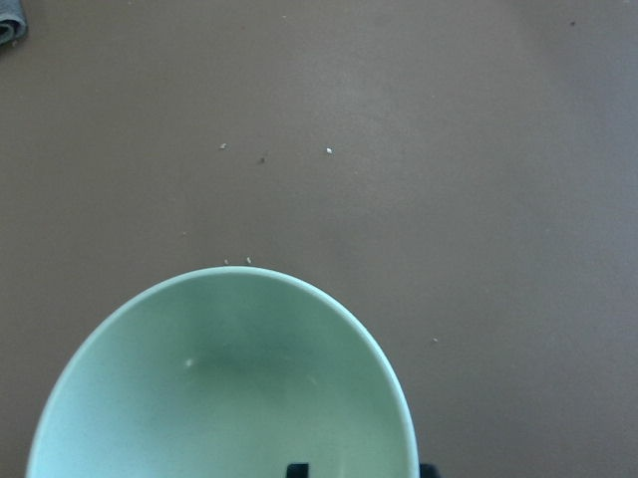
Input: What's nearer the camera in this picture, the spot at pixel 512,254 or the spot at pixel 21,119? Reply in plain English.
Output: I'd say the spot at pixel 512,254.
Input: Camera-to-spot at pixel 437,367 range? Reply in plain English.
Output: Approximately 204 millimeters.
Input: I'm trying to tell which is farther from the camera, the spot at pixel 146,59 or the spot at pixel 500,450. Reply in plain English.
Output: The spot at pixel 146,59, by depth.
Input: Determine whether the spot at pixel 444,263 is positioned at a distance of less than 510 millimeters from the camera. Write 1 for yes and 0 for no.
Output: 1
